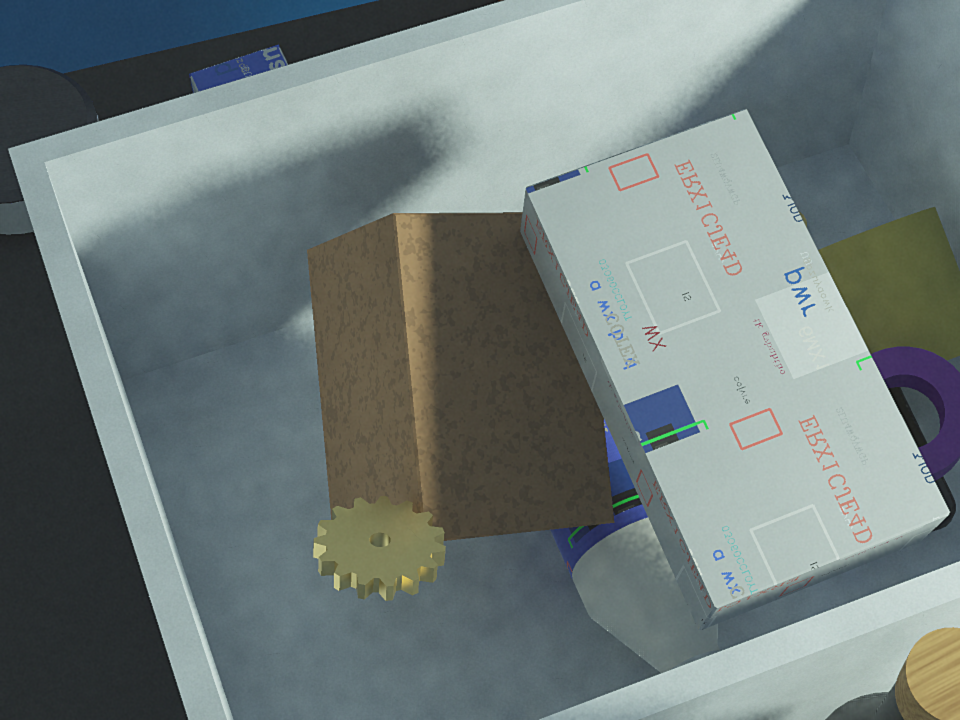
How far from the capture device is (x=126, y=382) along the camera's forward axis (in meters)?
0.841

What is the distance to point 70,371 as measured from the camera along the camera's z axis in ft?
2.781

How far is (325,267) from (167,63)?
0.838 feet

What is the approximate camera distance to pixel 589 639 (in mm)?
773

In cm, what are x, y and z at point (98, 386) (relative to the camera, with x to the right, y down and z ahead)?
(-13.6, 0.9, 64.6)

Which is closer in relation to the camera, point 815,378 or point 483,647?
point 815,378

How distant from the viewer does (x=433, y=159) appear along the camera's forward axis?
790 mm

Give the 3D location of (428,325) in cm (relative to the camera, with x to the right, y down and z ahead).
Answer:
(-1.9, -1.3, 68.4)

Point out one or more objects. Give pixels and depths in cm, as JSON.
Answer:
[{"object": "cylinder", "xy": [900, 284], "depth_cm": 76.9}]

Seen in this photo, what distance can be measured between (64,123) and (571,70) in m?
0.263

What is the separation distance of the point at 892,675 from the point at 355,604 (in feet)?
0.793

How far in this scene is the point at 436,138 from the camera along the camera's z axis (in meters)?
0.778

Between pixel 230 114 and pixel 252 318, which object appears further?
pixel 252 318

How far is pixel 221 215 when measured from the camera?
0.767 metres

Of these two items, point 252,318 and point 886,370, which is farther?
point 252,318

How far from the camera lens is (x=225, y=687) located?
30.06 inches

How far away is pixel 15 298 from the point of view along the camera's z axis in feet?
2.850

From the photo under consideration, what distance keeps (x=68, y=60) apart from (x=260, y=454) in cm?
112.0
